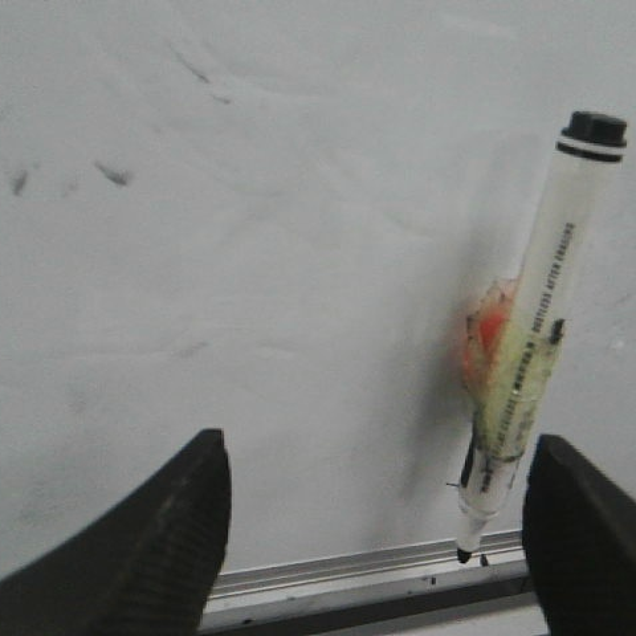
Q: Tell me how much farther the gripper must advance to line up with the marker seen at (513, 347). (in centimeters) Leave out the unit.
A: 5.5
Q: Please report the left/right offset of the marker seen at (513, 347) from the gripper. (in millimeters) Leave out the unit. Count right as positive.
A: 34
